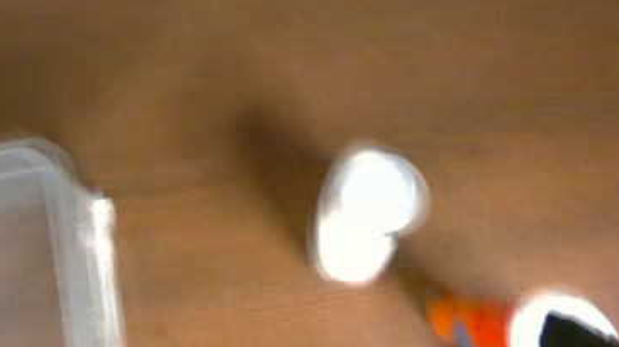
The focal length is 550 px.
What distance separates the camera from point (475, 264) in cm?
35.0

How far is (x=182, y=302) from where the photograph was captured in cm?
33.7

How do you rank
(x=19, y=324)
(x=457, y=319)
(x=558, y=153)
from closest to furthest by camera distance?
(x=457, y=319), (x=19, y=324), (x=558, y=153)

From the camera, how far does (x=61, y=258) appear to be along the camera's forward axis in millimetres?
248

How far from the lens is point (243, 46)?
36.5 centimetres

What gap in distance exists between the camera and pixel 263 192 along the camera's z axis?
0.350 metres

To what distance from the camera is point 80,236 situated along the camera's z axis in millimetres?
287

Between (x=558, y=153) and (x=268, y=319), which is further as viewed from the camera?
(x=558, y=153)

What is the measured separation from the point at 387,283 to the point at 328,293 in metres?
0.036

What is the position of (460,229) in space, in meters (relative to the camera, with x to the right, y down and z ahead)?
(0.090, 0.034, 0.353)

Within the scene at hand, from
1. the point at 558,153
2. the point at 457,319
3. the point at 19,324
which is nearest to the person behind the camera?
the point at 457,319

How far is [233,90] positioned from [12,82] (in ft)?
0.505

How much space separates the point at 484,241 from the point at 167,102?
0.217m

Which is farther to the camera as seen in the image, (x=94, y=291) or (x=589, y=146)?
(x=589, y=146)

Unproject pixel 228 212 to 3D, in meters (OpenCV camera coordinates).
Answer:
(-0.052, 0.025, 0.347)

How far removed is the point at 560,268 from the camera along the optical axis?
1.157 ft

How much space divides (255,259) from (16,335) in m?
0.159

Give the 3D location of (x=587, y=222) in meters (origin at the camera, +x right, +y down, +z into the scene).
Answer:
(0.165, 0.029, 0.358)

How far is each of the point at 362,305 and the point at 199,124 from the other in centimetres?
15.2

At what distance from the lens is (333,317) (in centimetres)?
34.1

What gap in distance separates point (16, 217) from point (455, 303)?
0.274 m

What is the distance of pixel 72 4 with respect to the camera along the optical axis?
365 millimetres

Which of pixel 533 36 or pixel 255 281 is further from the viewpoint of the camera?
pixel 533 36
